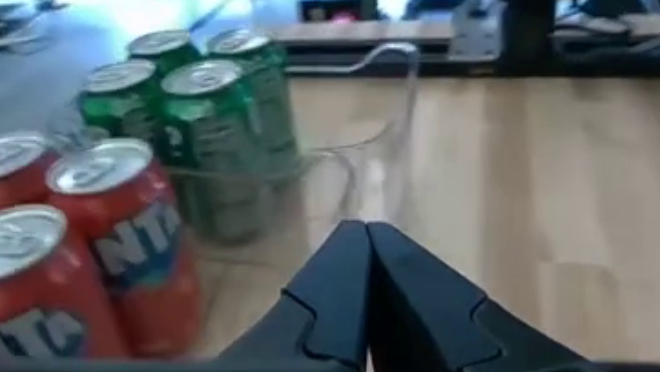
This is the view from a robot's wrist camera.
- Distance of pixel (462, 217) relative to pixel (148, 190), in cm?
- 24.1 cm
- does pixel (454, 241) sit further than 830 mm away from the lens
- no
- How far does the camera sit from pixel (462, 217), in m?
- 0.451 m
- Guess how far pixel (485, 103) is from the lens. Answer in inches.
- 23.6 in
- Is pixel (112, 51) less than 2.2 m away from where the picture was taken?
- no
